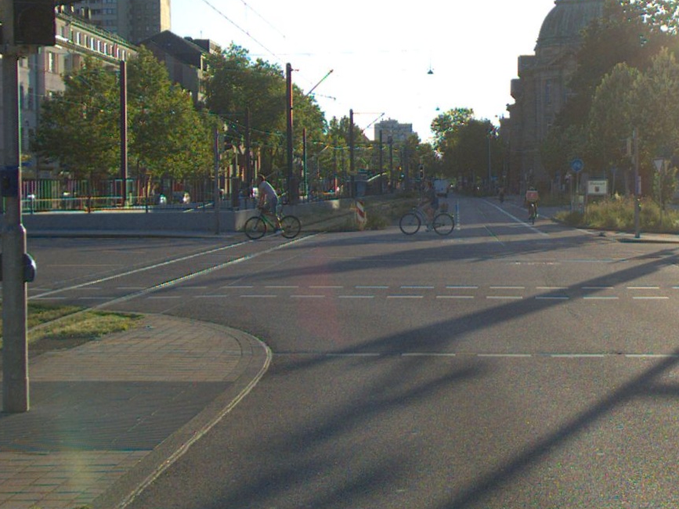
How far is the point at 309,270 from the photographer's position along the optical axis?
24.0 meters

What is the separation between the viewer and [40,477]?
23.1 feet

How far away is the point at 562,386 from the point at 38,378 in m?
4.20

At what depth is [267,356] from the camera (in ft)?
38.4

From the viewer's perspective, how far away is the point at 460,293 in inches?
734

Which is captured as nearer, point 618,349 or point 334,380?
point 334,380

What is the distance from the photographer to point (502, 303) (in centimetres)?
1708

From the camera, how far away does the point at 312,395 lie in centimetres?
968

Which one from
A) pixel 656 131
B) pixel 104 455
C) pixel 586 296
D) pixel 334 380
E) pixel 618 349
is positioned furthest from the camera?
pixel 656 131

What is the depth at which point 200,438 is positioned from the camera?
799 cm

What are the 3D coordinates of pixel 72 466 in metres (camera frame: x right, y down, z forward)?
(-1.47, 1.12, 7.37)

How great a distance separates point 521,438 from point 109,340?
21.1ft

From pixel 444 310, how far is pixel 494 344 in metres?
3.60

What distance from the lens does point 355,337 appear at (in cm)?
1306

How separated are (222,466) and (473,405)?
2.47 meters

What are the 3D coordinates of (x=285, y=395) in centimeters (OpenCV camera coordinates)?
(-39, 100, 963)

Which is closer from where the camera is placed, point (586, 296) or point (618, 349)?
point (618, 349)

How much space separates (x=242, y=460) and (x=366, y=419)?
1.51m

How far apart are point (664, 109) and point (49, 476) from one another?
163 ft

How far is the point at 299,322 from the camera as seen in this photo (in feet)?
48.8

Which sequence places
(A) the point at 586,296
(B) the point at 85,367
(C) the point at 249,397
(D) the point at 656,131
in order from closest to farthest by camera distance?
(C) the point at 249,397 → (B) the point at 85,367 → (A) the point at 586,296 → (D) the point at 656,131

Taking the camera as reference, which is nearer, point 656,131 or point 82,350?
point 82,350

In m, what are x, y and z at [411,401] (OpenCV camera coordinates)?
(0.53, 1.02, 9.28)
